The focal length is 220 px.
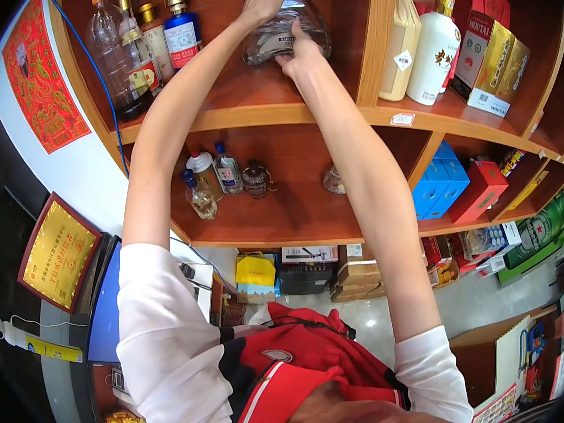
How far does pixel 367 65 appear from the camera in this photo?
224 millimetres

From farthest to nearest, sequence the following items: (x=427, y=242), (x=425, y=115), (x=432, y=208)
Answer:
(x=427, y=242) → (x=432, y=208) → (x=425, y=115)

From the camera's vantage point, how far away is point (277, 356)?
0.26 metres

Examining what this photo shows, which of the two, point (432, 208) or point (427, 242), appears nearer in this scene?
point (432, 208)

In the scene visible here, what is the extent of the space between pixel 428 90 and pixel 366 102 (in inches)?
5.38

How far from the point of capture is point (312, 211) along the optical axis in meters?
0.75

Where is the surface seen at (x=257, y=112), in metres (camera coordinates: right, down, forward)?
(-0.037, -0.146, 0.297)

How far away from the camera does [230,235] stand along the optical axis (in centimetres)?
72.5

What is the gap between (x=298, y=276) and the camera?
1.16m

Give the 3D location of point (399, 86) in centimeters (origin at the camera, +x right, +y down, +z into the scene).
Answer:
(18.9, -20.1, 27.1)

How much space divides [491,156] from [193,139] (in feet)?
4.11

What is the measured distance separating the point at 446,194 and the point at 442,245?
0.68 m

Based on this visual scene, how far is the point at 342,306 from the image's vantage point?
1.53 m

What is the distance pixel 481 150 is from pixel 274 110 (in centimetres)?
91.4

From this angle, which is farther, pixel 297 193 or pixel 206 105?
pixel 297 193

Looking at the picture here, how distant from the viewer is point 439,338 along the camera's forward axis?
0.15 m

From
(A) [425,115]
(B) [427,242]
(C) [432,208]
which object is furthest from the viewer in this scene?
(B) [427,242]

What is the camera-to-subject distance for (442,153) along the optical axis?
0.57 m

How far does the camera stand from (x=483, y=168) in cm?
49.6

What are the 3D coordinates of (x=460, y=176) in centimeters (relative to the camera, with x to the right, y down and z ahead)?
(57.2, -10.2, 51.3)

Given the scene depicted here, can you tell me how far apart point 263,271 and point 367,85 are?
47.89 inches

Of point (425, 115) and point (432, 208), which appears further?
point (432, 208)

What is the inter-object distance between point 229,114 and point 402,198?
26.6 centimetres
